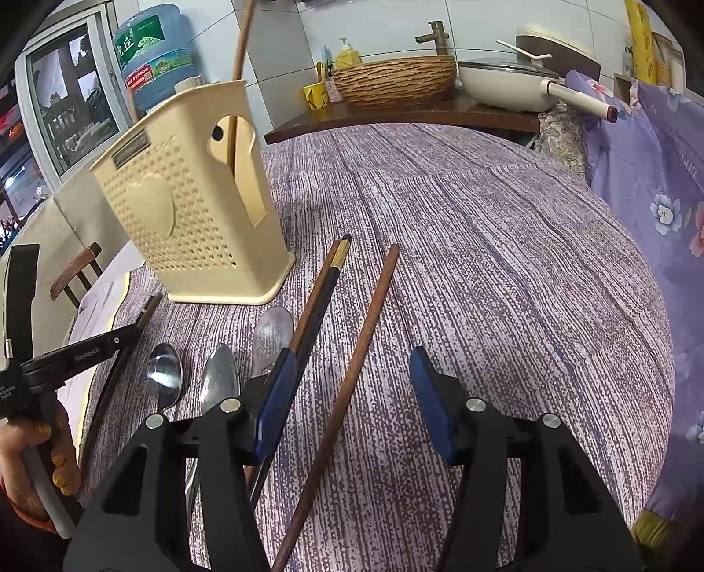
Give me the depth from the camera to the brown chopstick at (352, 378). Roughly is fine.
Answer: 0.15 m.
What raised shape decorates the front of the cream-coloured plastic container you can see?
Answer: A heart
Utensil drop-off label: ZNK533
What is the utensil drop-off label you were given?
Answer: ZNK533
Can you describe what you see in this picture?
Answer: I see a cloth-covered table with a cream utensil holder, spoons and chopsticks on it, my dark gripper jaws in front, a hand holding another black device at the left, and a counter with a basket and a pan in the background.
